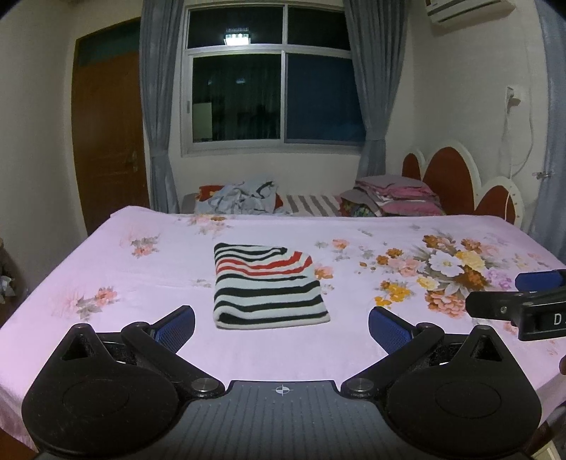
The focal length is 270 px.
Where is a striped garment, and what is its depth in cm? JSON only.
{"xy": [267, 285], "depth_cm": 52.6}
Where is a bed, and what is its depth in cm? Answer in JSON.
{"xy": [149, 283], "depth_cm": 56.9}
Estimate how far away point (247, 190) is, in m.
1.852
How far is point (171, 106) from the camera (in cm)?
188.7
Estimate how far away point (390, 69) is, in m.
1.851
